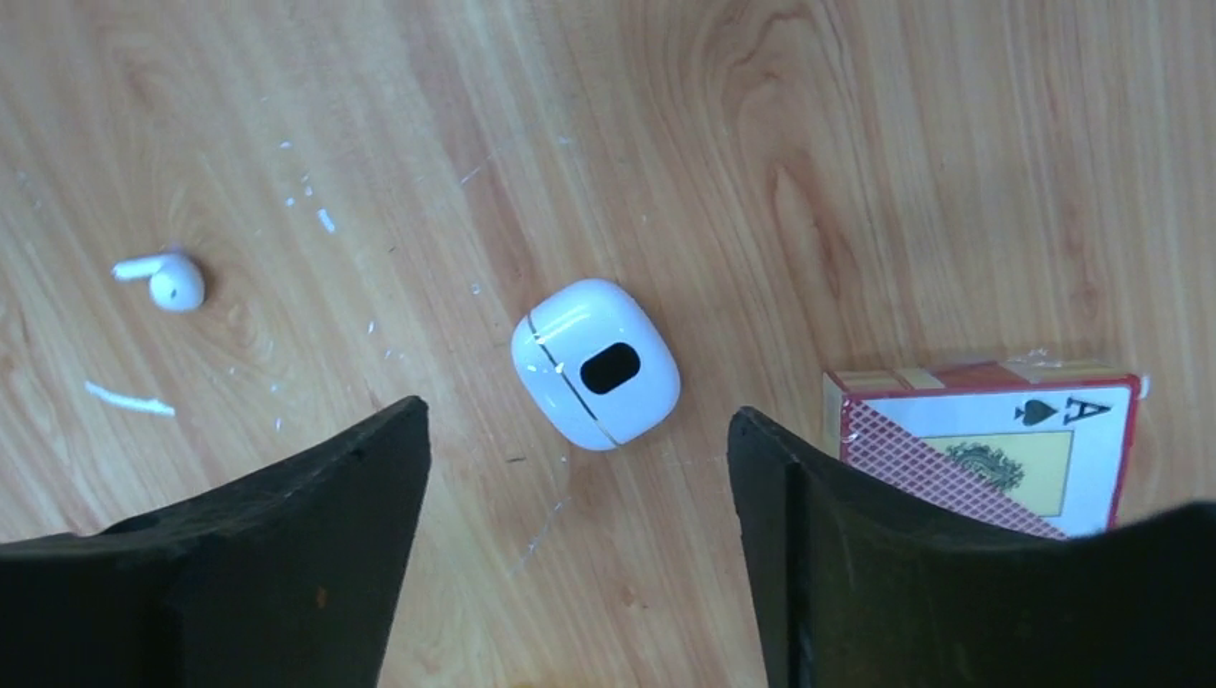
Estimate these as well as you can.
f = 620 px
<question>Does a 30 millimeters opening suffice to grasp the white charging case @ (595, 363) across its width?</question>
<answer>no</answer>
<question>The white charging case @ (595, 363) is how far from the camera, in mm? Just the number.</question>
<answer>190</answer>
